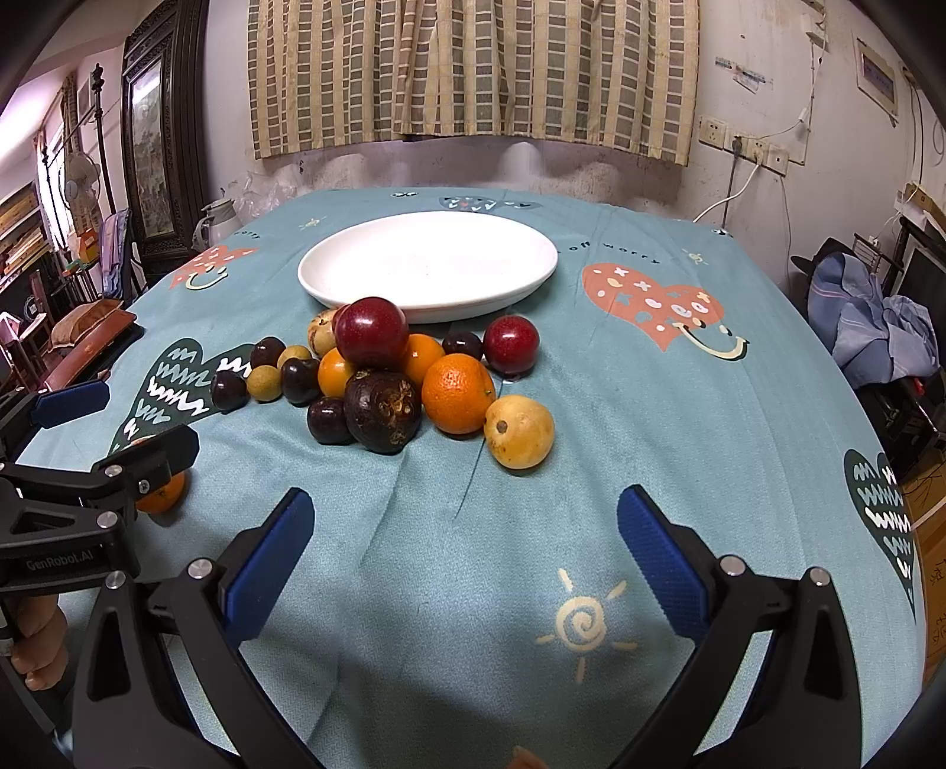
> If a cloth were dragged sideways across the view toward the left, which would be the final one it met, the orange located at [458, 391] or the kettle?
the kettle
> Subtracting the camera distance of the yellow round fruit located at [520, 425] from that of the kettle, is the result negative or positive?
positive
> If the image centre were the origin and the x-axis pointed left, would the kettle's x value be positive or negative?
positive
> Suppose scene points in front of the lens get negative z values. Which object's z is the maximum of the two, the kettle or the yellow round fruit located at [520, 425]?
the yellow round fruit
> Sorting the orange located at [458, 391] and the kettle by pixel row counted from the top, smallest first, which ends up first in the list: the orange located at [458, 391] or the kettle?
the kettle
